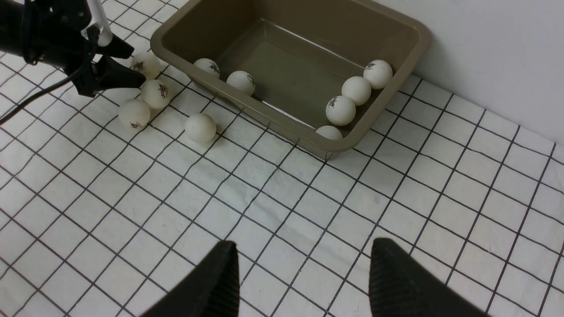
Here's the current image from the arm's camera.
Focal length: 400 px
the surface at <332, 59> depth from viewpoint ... 0.61 m.
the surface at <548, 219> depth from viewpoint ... 0.48 m.
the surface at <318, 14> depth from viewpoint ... 0.58 m.
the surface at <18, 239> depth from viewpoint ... 0.49 m.
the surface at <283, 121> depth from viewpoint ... 0.45 m.
